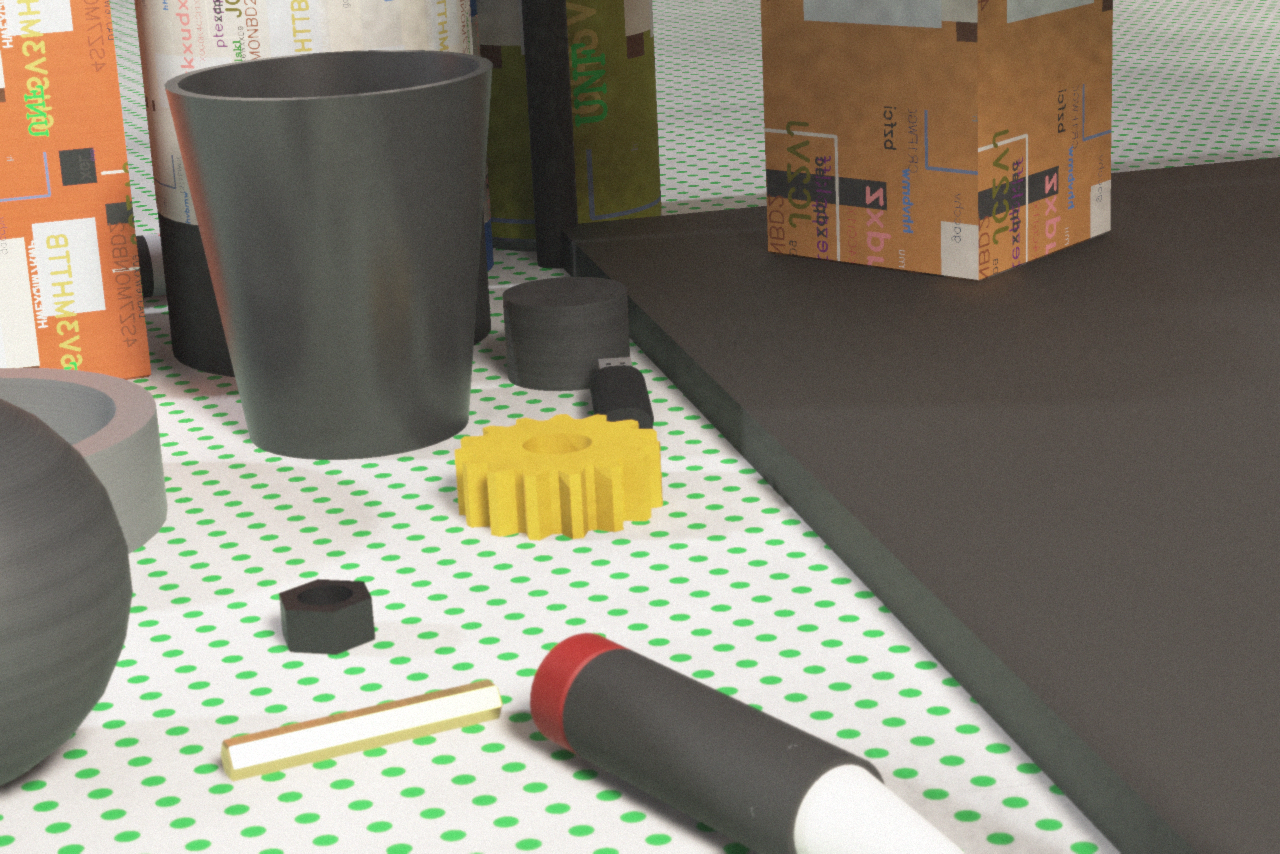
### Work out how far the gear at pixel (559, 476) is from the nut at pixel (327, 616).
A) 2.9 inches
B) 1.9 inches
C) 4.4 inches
A

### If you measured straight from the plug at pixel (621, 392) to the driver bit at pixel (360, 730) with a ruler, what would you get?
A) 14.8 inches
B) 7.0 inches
B

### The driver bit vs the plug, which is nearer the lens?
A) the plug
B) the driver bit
B

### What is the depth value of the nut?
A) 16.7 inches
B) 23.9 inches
A

